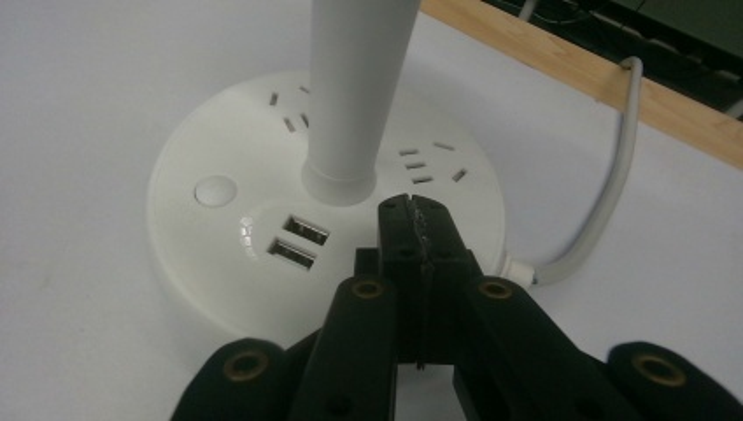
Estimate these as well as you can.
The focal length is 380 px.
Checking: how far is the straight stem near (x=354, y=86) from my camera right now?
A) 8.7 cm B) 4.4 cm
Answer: A)
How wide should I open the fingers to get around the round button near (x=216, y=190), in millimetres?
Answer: 12 mm
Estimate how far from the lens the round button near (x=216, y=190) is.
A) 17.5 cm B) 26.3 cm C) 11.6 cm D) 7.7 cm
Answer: C)
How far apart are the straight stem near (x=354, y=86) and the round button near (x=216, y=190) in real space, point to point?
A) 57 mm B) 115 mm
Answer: A)
